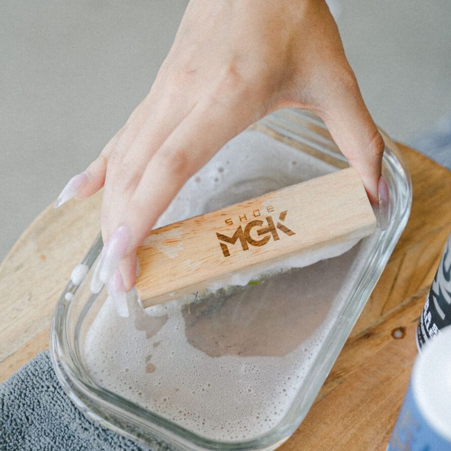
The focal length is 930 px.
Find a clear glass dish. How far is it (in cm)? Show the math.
Position in the image: (227, 340)
Opposite edges: (121, 433), (403, 167)
Apparent size = sqrt((403 - 121)**2 + (433 - 167)**2) = 388 px
Physical size ~ 19.8 cm
Depth = focal length * physical size / apparent size = 930 * 19.8 / 388 = 47.5 cm
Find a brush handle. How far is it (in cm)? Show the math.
Position in the image: (252, 235)
Opposite edges: (136, 281), (366, 194)
Apparent size = sqrt((366 - 136)**2 + (281 - 194)**2) = 246 px
Physical size ~ 12.1 cm
Depth = focal length * physical size / apparent size = 930 * 12.1 / 246 = 45.7 cm
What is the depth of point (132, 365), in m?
0.47
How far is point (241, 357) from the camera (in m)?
0.47
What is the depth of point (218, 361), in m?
0.47
